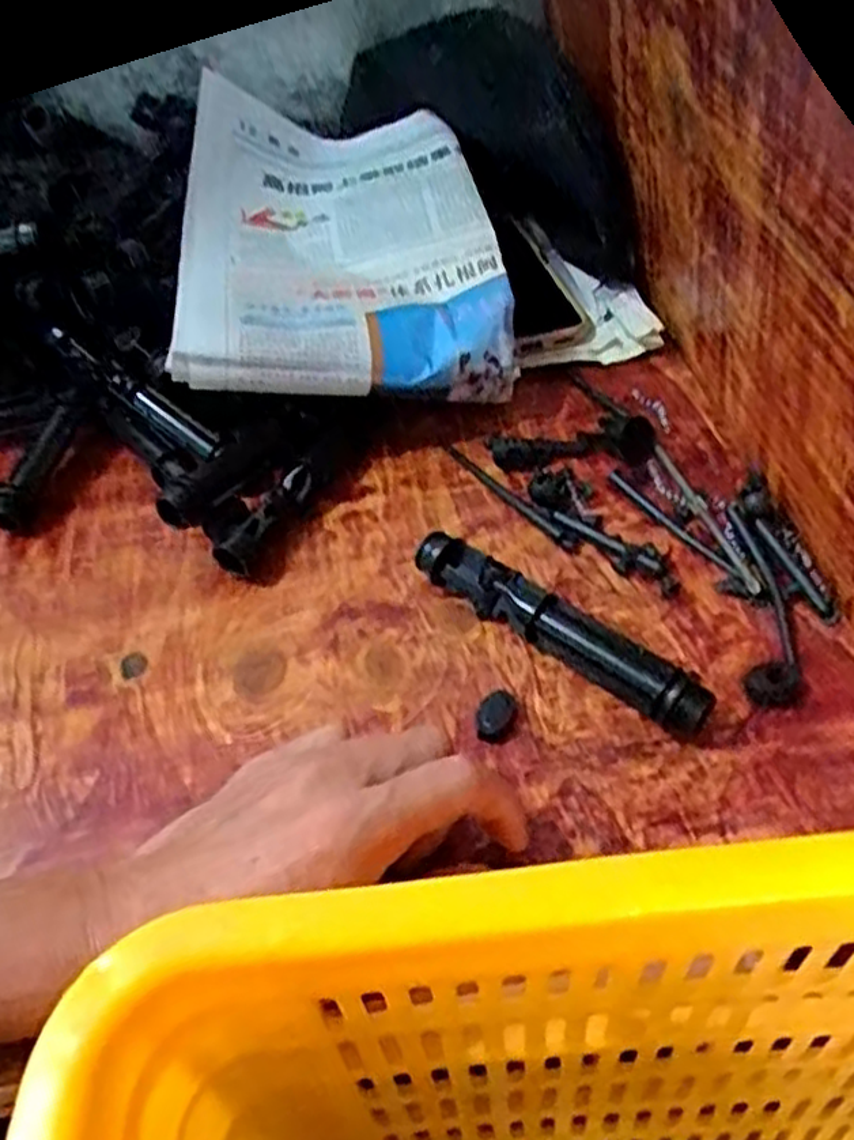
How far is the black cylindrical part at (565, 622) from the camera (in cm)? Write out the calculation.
Endpoints: (420, 544), (708, 720)
Physical span ≈ 14.5 cm
Span in pixels = sqrt((708 - 420)^2 + (720 - 544)^2) = 338 px
Focal length ≈ 870 px
Distance from the camera = focal length * physical span / span in pixels = 870 * 14.5 / 338 = 37.3 cm
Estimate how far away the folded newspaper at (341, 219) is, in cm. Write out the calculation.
Endpoints: (174, 302), (514, 302)
Physical span ≈ 20.0 cm
Span in pixels = 514 - 174 = 340 px
Distance from the camera = focal length * physical span / span in pixels = 870 * 20.0 / 340 = 51.2 cm
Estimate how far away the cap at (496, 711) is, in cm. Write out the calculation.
Endpoints: (498, 689), (498, 739)
Physical span ≈ 2.1 cm
Span in pixels = 739 - 689 = 50 px
Distance from the camera = focal length * physical span / span in pixels = 870 * 2.1 / 50 = 36.5 cm
